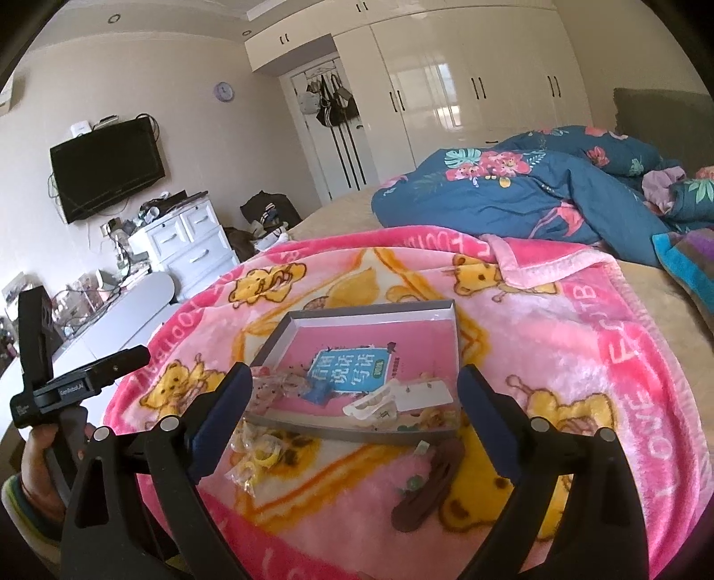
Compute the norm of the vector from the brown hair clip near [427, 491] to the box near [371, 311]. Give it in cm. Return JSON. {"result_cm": 30.7}
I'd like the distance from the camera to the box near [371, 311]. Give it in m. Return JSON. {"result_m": 0.464}
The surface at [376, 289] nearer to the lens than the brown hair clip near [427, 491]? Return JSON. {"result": false}
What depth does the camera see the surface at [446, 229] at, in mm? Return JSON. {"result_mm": 570}
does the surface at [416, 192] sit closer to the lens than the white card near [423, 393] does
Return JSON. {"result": false}
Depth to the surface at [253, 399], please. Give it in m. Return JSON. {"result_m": 0.325}
